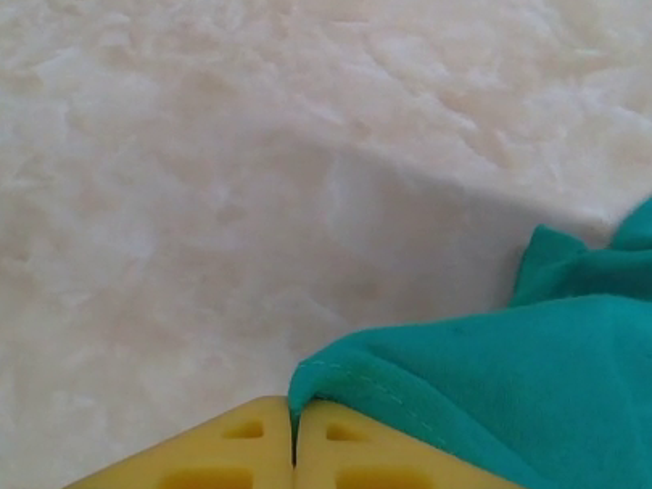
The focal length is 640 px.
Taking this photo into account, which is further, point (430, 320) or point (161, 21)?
point (161, 21)

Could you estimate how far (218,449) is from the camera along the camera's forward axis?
0.250 ft

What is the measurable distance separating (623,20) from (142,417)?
32.5 cm

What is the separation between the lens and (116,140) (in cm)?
30.4

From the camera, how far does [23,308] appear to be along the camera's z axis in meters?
0.272

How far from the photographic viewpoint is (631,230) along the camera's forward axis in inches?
12.01

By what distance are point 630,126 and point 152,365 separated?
10.33 inches

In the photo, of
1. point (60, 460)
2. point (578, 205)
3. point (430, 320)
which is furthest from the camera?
point (578, 205)

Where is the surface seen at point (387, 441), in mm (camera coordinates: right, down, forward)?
(7, 24, 79)

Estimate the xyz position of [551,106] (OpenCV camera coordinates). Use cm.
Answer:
(11.6, -7.1, 32.9)

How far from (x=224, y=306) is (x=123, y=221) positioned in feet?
0.207

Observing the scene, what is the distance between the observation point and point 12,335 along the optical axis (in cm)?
26.7

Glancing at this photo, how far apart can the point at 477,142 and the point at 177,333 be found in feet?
0.564

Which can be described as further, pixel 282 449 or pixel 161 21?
pixel 161 21

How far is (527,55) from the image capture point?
1.117 feet

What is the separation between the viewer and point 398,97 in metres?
0.325

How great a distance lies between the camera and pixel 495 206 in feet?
1.007

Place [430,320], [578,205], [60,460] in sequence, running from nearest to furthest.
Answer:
1. [60,460]
2. [430,320]
3. [578,205]

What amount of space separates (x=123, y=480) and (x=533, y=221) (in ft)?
0.879

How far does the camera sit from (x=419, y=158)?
313mm

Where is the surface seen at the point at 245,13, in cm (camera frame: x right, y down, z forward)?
(-4.4, -12.6, 33.8)

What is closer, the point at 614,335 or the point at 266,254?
the point at 614,335

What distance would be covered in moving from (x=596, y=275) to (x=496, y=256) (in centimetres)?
4.3
